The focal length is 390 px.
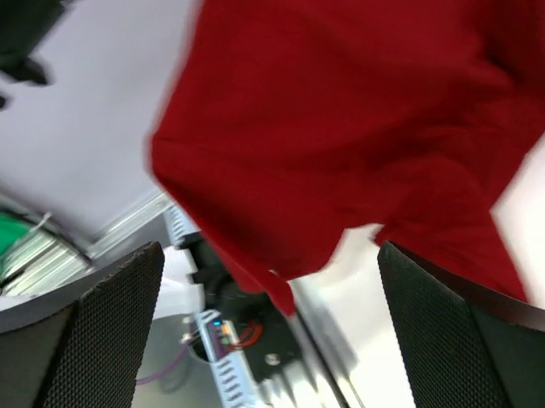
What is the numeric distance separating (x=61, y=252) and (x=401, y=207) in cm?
65.7

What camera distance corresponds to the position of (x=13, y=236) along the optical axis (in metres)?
0.853

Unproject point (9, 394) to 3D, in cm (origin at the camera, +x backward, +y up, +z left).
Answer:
(-6.5, -3.2, 4.4)

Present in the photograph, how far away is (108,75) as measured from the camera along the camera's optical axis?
0.553 m

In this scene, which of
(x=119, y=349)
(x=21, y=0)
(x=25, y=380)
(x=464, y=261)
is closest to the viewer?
(x=25, y=380)

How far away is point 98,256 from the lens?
720mm

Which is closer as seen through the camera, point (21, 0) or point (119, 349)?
point (119, 349)

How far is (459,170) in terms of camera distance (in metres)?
0.451

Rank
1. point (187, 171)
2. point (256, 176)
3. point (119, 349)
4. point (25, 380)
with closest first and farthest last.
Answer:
point (25, 380) < point (119, 349) < point (187, 171) < point (256, 176)

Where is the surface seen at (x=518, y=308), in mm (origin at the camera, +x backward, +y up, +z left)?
(-83, -22, -53)

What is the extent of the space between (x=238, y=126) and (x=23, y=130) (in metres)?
0.442

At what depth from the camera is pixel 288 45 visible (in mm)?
268

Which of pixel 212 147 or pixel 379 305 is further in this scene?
pixel 379 305

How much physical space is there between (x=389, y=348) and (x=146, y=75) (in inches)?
19.53

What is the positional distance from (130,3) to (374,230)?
0.435 metres

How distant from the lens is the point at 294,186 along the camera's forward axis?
1.114ft

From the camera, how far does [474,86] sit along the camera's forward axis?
0.416 metres

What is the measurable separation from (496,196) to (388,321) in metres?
0.195

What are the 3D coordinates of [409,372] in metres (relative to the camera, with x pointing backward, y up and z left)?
(-0.120, -0.052, -0.042)

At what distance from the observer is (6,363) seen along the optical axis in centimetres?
6.4

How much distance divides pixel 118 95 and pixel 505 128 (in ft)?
1.731

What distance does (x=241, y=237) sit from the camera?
1.046 ft

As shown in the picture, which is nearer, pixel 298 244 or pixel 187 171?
pixel 187 171
